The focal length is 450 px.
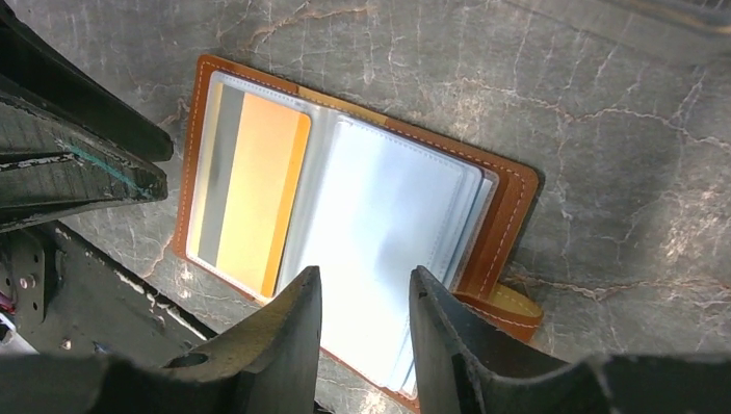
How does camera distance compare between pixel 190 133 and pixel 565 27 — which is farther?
pixel 190 133

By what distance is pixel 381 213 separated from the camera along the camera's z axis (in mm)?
168

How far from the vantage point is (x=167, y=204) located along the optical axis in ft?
0.812

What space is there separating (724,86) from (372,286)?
4.95 inches

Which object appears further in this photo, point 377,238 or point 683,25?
point 377,238

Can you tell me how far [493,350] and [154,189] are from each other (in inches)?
6.31

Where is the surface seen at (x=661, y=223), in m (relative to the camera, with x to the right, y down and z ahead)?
(0.088, 0.005, 0.132)

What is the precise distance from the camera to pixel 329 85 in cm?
18.4

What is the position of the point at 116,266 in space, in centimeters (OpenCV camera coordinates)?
(-15.8, 3.8, 28.4)

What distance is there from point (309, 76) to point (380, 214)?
2.63 inches

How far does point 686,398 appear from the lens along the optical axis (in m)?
0.031

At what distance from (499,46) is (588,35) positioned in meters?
0.026

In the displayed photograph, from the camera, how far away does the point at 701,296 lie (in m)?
0.129

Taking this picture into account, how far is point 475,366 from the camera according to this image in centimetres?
6.8

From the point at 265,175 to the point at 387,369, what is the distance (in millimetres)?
96

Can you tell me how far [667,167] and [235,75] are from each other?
0.549 feet

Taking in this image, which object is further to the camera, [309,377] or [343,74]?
[343,74]

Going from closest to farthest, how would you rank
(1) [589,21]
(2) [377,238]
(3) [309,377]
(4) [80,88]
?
(3) [309,377] → (1) [589,21] → (2) [377,238] → (4) [80,88]

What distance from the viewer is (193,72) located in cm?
22.2

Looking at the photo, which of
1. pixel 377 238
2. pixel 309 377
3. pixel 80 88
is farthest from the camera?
pixel 80 88

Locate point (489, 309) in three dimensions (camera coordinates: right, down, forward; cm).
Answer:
(4.3, 3.5, 15.3)

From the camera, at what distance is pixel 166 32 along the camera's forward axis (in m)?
0.228

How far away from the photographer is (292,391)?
89 millimetres
